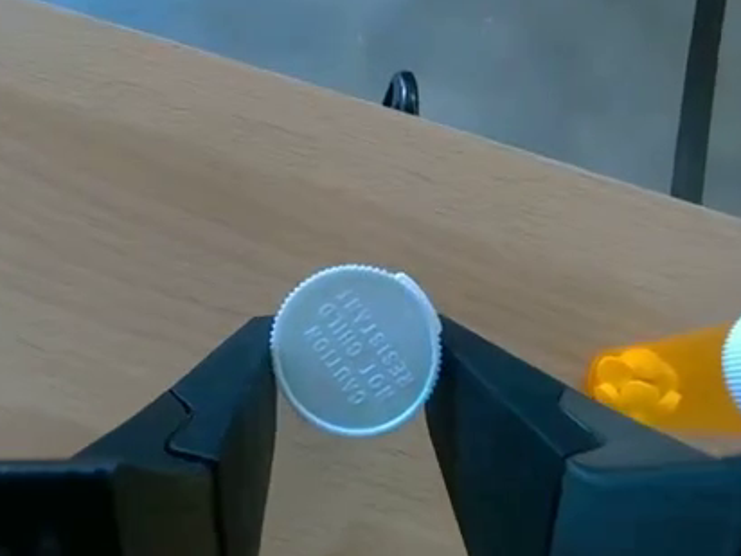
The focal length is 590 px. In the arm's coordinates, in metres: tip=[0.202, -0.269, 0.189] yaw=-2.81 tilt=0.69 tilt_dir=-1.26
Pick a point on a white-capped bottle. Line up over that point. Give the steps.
White-capped bottle: at (358, 351)
Going straight down, the gripper lands at: (358, 337)
Gap right in the picture ≈ -0.002 m
Gap up in the picture ≈ -0.005 m
Picture right, in the arm's axes = (cos(yaw), sin(yaw)) = (cos(-2.81), sin(-2.81)) = (-0.946, -0.326)
Picture up, in the arm's axes = (-sin(yaw), cos(yaw)) = (0.326, -0.946)
Move = gap right × picture right + gap up × picture up = -0.002 × (-0.946, -0.326) + (-0.005) × (0.326, -0.946) = (0.000, 0.005) m
Goal = tip + move = (0.202, -0.269) + (0.000, 0.005) = (0.202, -0.264) m
Length of the move = √(0.000² + 0.005²) = 0.005 m
Lined up before the move (within 0.02 m)? 0.005 < 0.02, so yes
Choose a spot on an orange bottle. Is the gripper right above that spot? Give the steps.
Orange bottle: at (722, 376)
Going straight down, the gripper lands at: (358, 337)
Gap right in the picture ≈ 0.071 m
Gap up in the picture ≈ -0.006 m
Picture right, in the arm's axes = (cos(yaw), sin(yaw)) = (cos(-2.81), sin(-2.81)) = (-0.946, -0.326)
Picture up, in the arm's axes = (-sin(yaw), cos(yaw)) = (0.326, -0.946)
Move = gap right × picture right + gap up × picture up = 0.071 × (-0.946, -0.326) + (-0.006) × (0.326, -0.946) = (-0.069, -0.017) m
Goal = tip + move = (0.202, -0.269) + (-0.069, -0.017) = (0.133, -0.286) m
Length of the move = √((-0.069)² + (-0.017)²) = 0.071 m
Lined up (within 0.02 m)? 0.071 ≥ 0.02, so no
